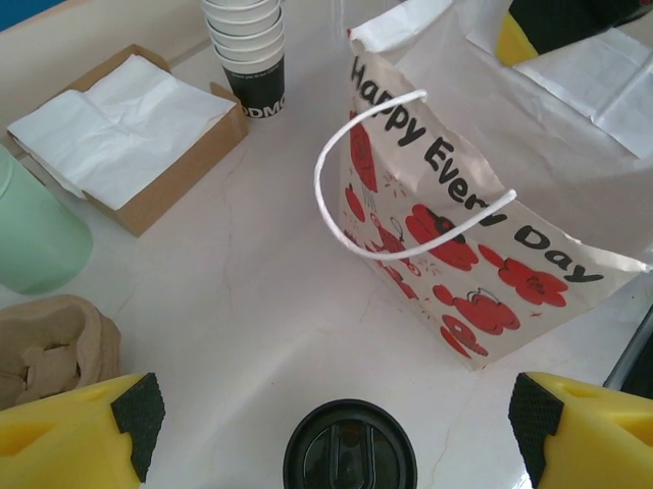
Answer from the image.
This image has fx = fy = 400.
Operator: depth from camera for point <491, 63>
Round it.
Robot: About 30 cm
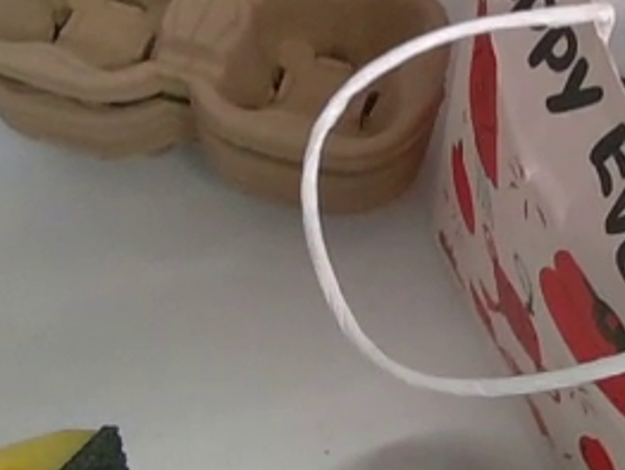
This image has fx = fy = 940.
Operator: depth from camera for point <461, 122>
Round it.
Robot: About 33 cm
